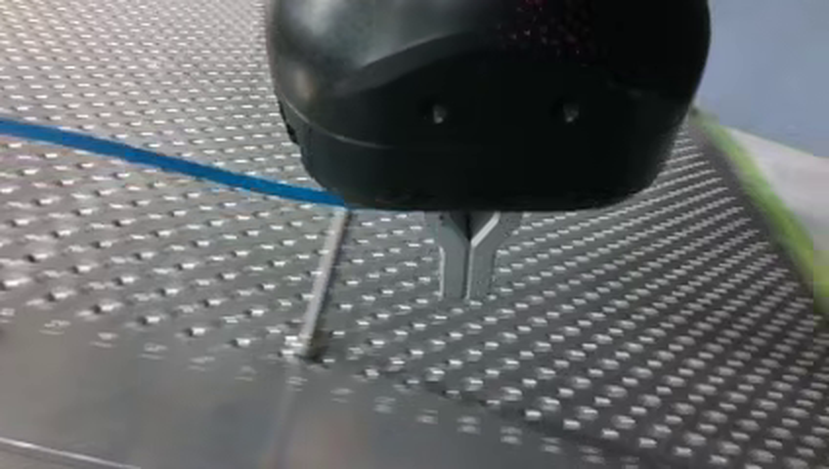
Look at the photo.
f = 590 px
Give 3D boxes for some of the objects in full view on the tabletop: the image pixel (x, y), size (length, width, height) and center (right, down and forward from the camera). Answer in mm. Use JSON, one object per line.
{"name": "thin metal rod", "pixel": [307, 342], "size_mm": [11, 8, 74], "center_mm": [-40, 24, 254]}

